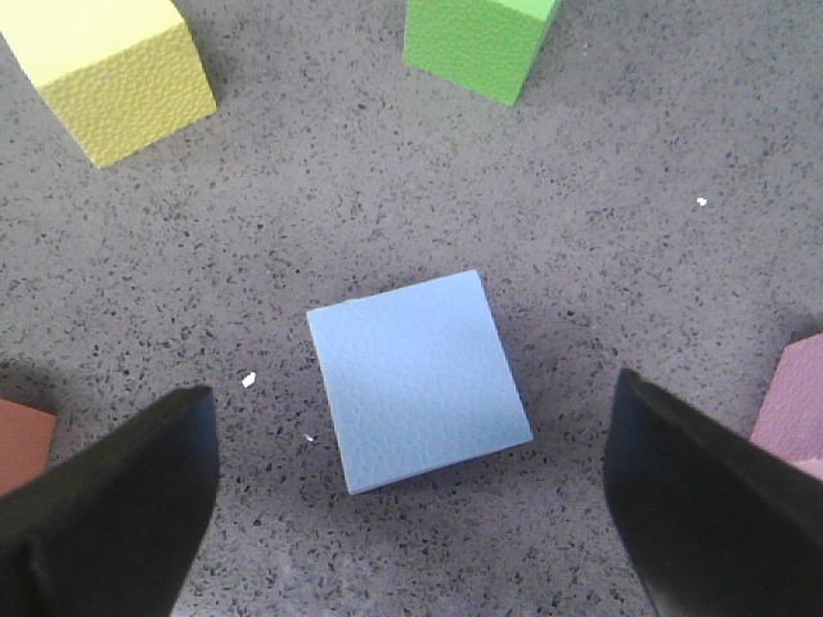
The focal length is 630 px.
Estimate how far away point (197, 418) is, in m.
0.100
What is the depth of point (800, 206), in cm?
30.6
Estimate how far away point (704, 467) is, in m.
0.082
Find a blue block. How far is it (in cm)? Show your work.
Position in the image: (421, 391)
Edge pixels: (388, 292), (441, 466)
Span in pixels = sqrt((441 - 388)**2 + (466 - 292)**2) = 182 px
Real span ~ 5.8 cm
Distance from the camera = focal length * real span / span in pixels = 630 * 5.8 / 182 = 20.1 cm
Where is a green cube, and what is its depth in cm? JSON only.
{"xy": [479, 44], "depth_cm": 28.2}
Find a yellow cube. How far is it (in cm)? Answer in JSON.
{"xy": [112, 64], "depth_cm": 23.8}
